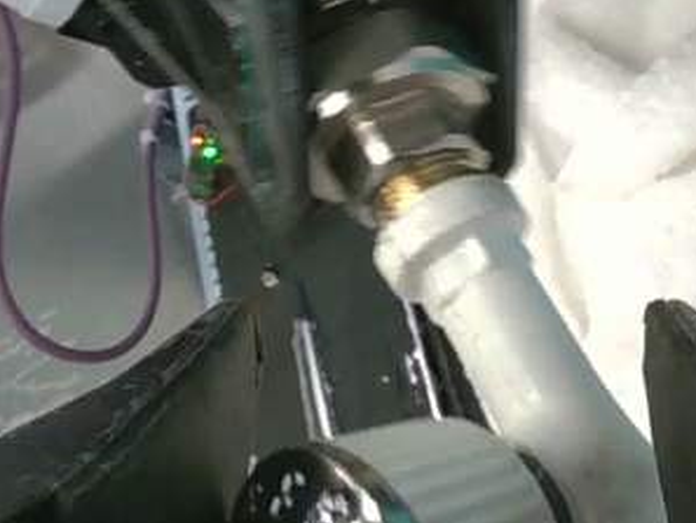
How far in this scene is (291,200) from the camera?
17.9 cm

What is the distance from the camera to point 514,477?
0.434 feet

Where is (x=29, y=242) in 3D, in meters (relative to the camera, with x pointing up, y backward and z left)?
(0.014, -0.707, 0.211)

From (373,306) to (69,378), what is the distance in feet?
0.757

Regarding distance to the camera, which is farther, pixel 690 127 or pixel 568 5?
pixel 568 5

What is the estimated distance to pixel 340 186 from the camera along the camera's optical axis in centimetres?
18.2

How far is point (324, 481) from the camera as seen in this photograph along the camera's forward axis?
4.81 inches

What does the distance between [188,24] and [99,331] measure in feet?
1.543

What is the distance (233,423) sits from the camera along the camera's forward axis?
134 millimetres

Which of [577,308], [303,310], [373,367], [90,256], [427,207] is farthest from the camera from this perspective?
[90,256]

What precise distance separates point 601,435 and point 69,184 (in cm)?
59.1

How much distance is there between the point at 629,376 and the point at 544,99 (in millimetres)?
135

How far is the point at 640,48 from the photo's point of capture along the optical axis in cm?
42.5

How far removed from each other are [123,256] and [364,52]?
1.604 ft

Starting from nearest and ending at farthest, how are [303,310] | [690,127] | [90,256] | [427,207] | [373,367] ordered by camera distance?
[427,207]
[690,127]
[373,367]
[303,310]
[90,256]

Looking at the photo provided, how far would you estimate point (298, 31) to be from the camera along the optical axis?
17.2 cm

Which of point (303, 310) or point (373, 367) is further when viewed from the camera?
point (303, 310)

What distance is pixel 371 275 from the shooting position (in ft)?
1.715

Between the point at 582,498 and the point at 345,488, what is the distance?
0.143 ft

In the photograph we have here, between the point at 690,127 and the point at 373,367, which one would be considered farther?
the point at 373,367

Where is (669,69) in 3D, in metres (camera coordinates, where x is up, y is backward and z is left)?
(0.070, -0.353, -0.117)

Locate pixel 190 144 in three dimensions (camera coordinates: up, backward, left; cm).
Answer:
(7.2, -63.0, 9.4)

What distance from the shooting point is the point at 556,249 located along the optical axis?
444mm
